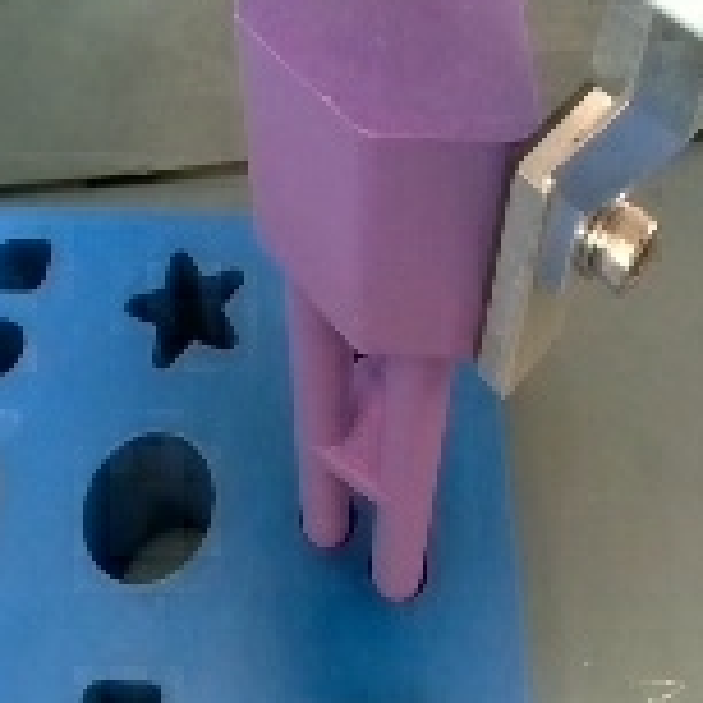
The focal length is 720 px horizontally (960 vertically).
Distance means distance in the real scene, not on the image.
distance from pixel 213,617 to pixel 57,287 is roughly 5 inches
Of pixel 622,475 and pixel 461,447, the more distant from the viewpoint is pixel 622,475.
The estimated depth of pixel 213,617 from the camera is 9 inches.
